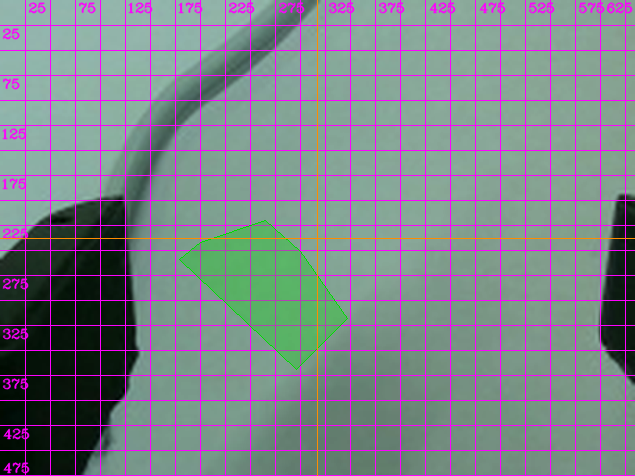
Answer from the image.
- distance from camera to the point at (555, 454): 13.9 cm.
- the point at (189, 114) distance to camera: 18.2 cm.
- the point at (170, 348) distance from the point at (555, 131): 10.6 cm.
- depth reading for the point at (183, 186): 17.2 cm.
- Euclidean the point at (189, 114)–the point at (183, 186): 2.2 cm.
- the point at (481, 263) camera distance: 15.8 cm.
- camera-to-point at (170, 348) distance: 15.3 cm.
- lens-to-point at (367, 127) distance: 17.7 cm.
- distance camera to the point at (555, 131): 17.3 cm.
